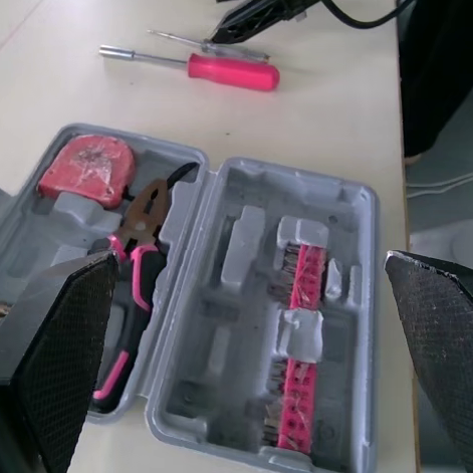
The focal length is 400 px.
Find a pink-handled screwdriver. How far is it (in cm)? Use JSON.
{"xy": [241, 73], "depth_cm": 37.1}
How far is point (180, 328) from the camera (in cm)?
22.7
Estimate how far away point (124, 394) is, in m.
0.210
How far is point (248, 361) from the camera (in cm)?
23.5
